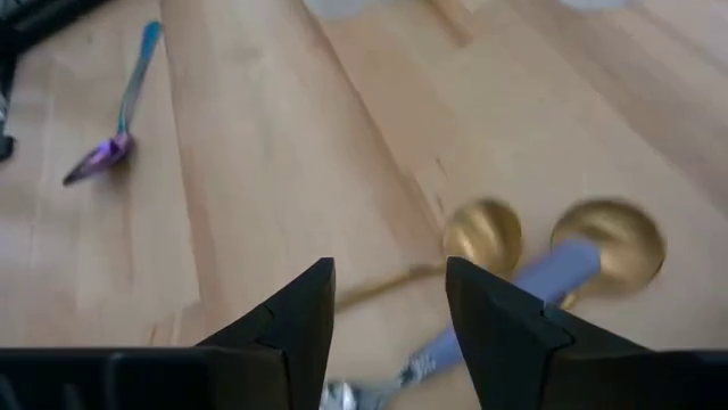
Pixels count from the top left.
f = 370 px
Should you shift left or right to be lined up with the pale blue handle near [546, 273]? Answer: right
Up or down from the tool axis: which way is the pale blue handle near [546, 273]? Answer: down
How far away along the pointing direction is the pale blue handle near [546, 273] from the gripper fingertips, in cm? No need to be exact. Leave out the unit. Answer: 4
